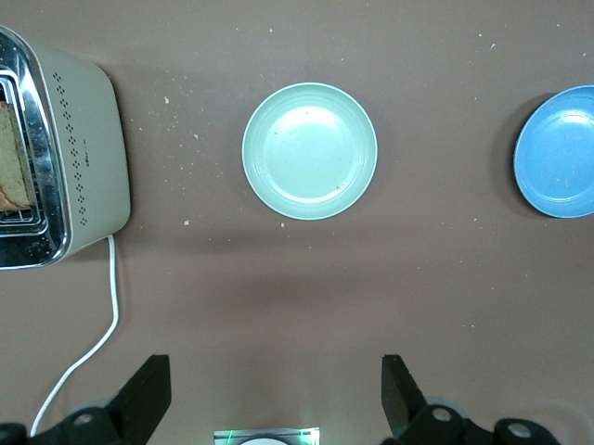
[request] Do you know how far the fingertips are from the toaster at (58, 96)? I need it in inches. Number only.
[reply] 15.1
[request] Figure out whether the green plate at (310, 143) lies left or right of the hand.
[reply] right
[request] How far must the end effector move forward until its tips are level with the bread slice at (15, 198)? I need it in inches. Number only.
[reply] 8.0
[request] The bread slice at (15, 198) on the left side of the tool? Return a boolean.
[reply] True
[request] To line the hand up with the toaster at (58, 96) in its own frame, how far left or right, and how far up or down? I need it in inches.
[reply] left: 9.7, then up: 7.1
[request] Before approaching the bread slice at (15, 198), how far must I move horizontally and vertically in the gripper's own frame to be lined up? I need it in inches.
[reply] left: 10.9, then up: 2.9
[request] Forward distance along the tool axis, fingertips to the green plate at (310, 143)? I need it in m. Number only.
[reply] 0.393
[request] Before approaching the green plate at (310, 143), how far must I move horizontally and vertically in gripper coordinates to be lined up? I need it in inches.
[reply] right: 1.0, then up: 6.0
